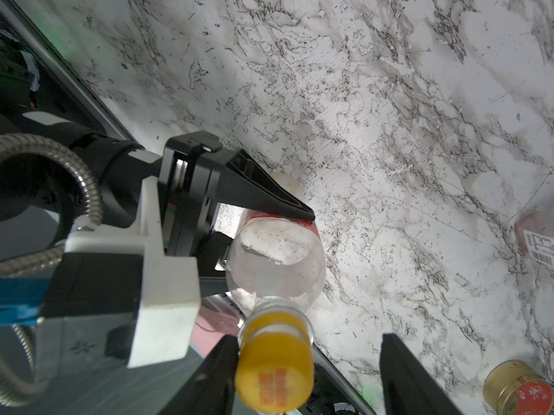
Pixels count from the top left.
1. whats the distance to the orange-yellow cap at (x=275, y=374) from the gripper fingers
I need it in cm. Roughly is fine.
Approx. 2 cm.
